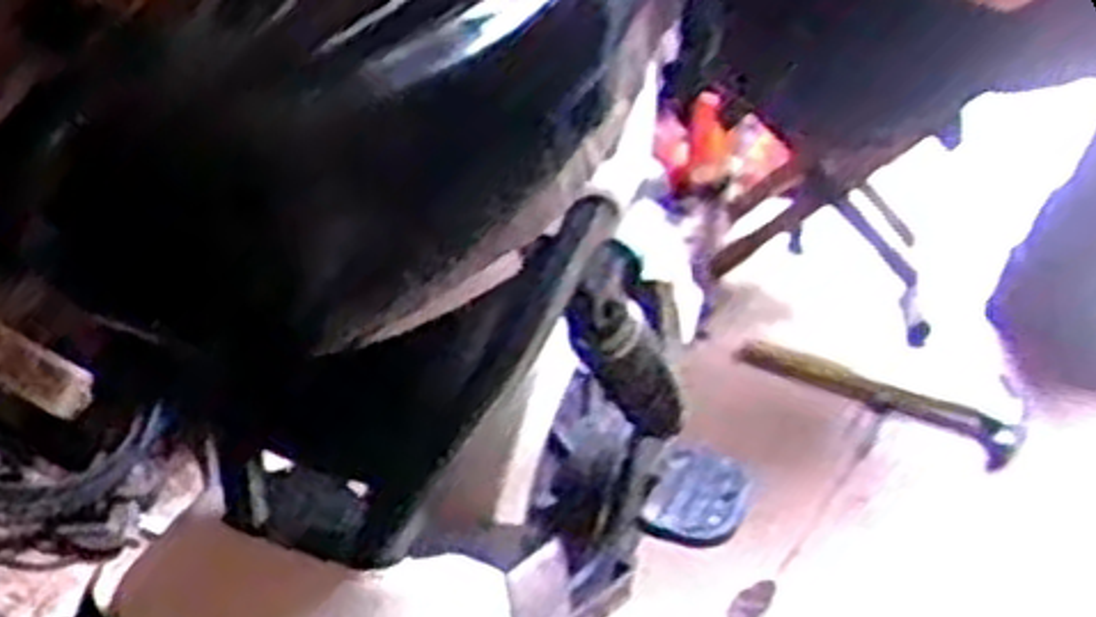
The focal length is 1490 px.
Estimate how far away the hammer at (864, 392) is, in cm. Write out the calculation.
Edge pixels: (743, 343), (1016, 455)
Actual span parallel to the image plane ≈ 36.1 cm
Apparent span = sqrt((1016 - 743)^2 + (455 - 343)^2) = 295 px
Distance = focal length * actual span / apparent span = 1490 * 36.1 / 295 = 182.3 cm
